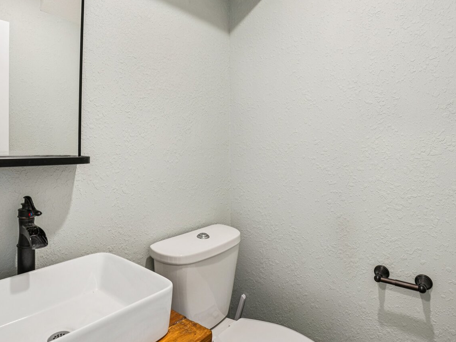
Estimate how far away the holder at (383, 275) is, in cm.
118.8
